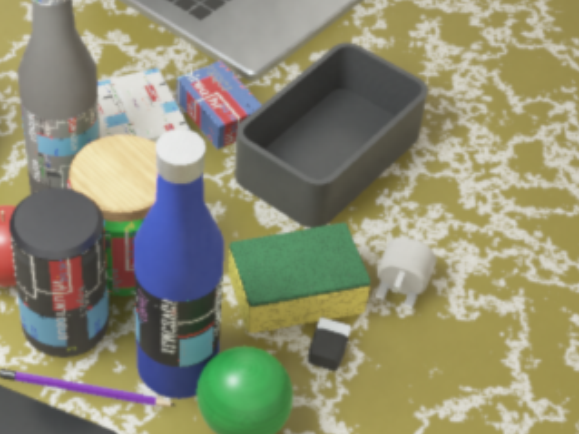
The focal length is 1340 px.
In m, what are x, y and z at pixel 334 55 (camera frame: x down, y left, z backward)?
(-0.138, -0.039, -1.153)

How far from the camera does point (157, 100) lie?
1134mm

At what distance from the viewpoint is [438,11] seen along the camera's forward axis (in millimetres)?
1274

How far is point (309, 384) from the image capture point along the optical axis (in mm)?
988

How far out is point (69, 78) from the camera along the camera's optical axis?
965 mm

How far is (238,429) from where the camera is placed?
911 millimetres

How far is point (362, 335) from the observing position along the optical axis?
1020 mm

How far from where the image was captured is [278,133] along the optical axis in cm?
114.3

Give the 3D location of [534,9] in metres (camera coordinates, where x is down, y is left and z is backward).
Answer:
(-0.195, -0.229, -1.284)

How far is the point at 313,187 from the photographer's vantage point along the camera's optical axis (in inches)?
41.36

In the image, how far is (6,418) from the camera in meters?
0.938

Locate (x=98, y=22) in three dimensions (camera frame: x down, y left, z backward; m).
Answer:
(-0.182, 0.177, -1.235)
